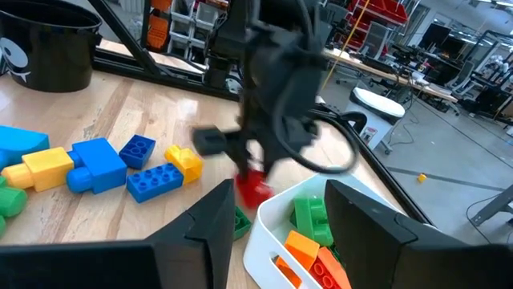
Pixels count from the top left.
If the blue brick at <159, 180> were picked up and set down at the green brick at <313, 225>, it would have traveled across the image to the right.
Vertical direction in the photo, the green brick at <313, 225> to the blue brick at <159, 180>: up.
